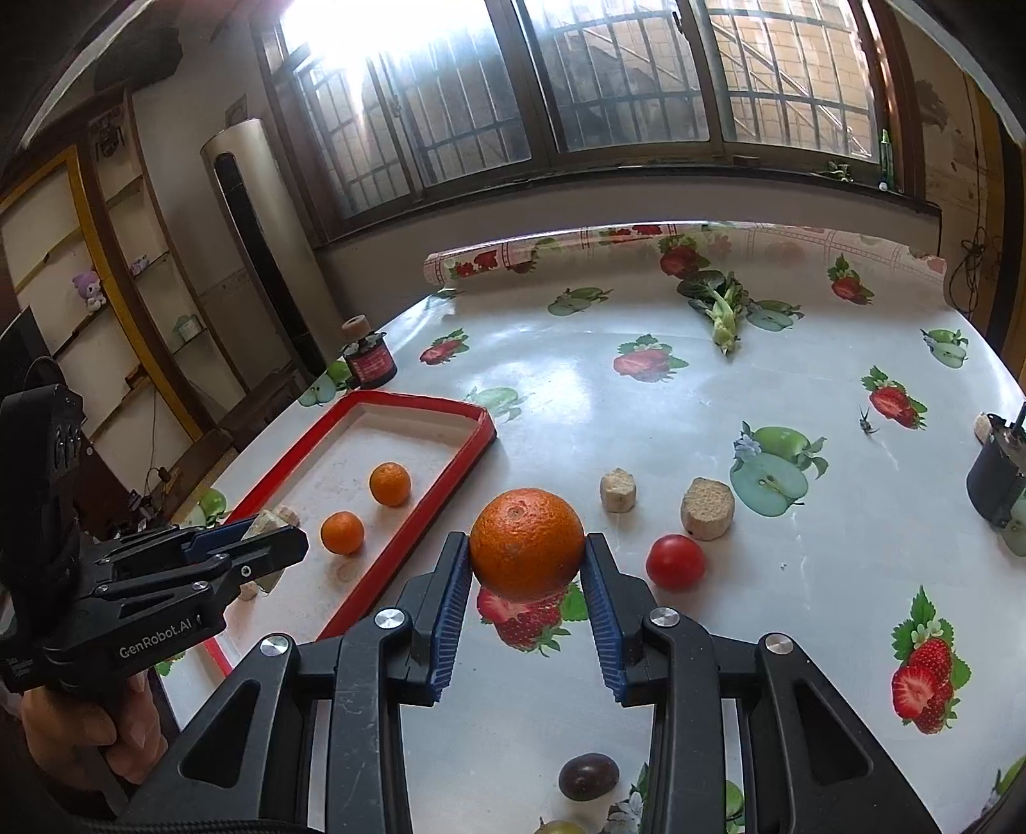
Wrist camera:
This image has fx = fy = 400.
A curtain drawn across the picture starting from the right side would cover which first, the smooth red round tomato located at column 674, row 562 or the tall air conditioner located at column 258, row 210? the smooth red round tomato
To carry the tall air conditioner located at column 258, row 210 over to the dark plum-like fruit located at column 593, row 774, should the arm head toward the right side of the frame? yes
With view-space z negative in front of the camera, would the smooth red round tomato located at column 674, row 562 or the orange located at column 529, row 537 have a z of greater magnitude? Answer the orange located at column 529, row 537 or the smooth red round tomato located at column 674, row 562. the smooth red round tomato
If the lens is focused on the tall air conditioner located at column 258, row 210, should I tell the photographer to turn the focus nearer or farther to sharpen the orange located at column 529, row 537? nearer
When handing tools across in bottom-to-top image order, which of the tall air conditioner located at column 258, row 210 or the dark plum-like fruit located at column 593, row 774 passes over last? the tall air conditioner
